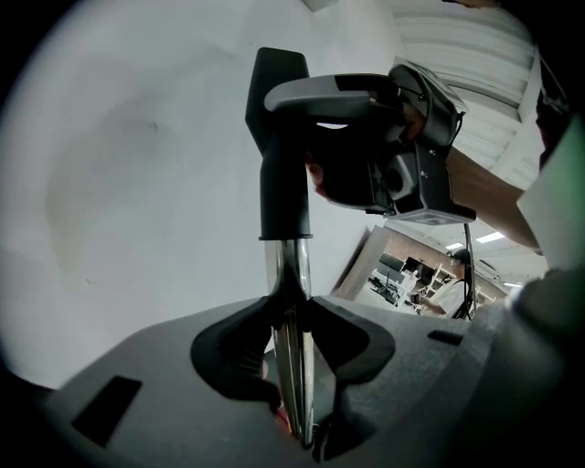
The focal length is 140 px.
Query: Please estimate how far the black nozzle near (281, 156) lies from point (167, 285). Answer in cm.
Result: Somewhere around 27.0 centimetres.
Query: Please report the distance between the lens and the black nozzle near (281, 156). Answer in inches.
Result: Estimated at 4.0 inches.
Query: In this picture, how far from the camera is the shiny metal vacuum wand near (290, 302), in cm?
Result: I'd say 9.9 centimetres.
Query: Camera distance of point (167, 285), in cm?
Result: It's about 18.2 centimetres away.
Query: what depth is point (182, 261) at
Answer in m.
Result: Roughly 0.191 metres.
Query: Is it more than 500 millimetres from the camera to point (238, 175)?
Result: No.
